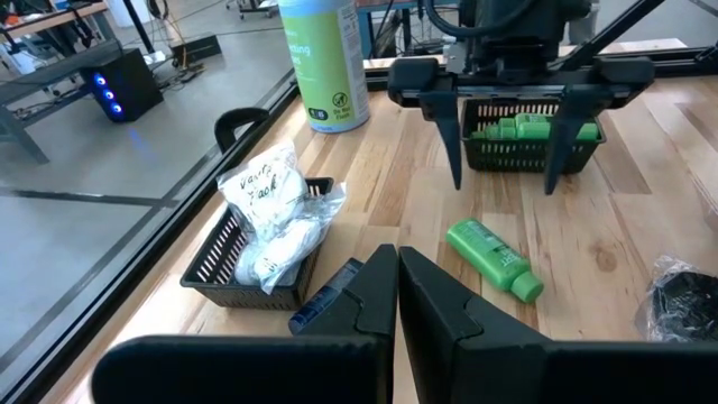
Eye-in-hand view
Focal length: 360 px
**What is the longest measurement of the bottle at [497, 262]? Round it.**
10 centimetres

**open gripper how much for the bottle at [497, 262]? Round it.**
4 centimetres

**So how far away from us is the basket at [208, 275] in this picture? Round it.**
36 centimetres

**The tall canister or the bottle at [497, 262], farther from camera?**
The tall canister

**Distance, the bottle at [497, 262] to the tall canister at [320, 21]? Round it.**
40 centimetres

